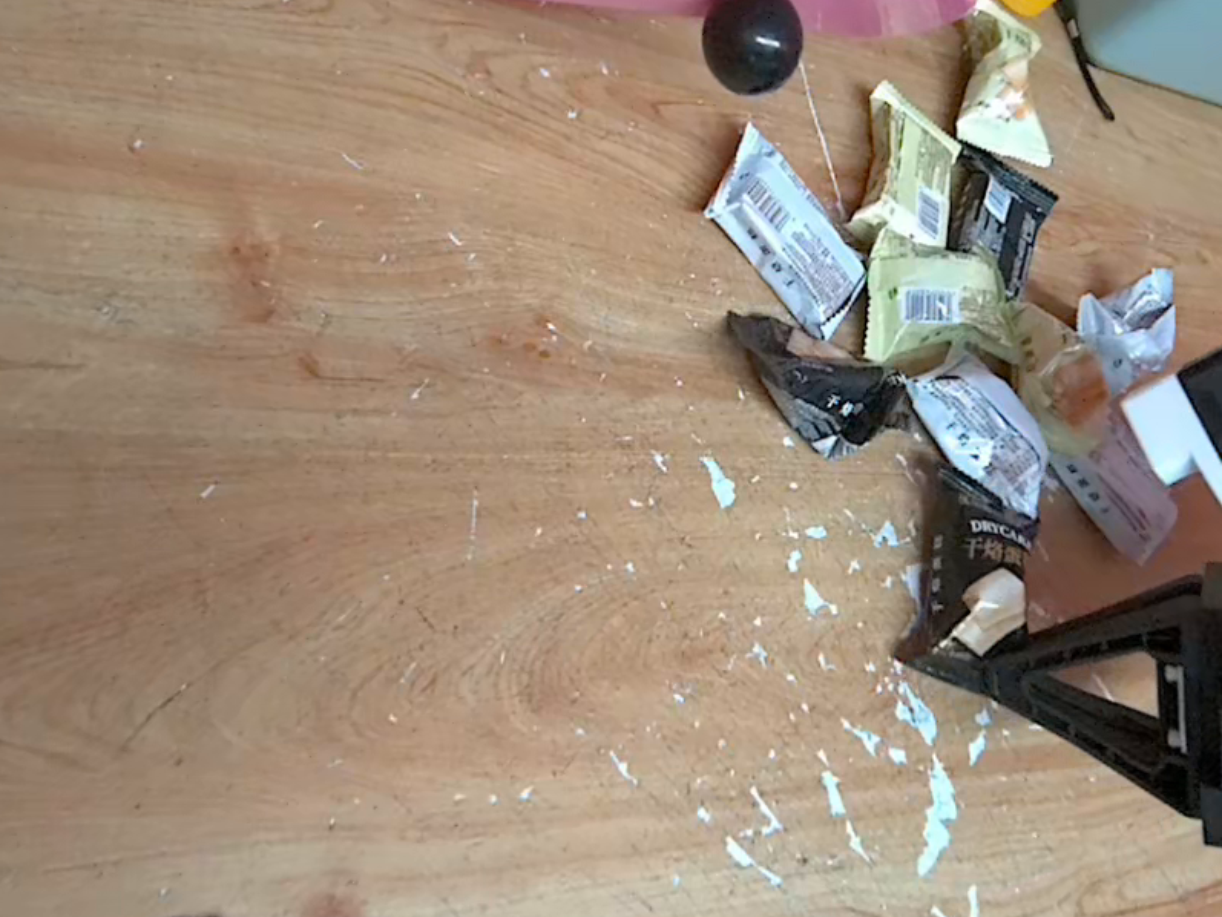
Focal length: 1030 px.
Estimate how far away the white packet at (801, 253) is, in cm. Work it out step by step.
Physical size ≈ 7.0 cm
Edge pixels: (728, 169), (848, 306)
Size in the image = √((848 − 728)² + (306 − 169)²) = 182 px
Depth = focal length × physical size ÷ size in the image = 1030 × 7.0 ÷ 182 = 39.6 cm
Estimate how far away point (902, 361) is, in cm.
42.1
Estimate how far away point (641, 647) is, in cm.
32.9
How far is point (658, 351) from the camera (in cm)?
37.2
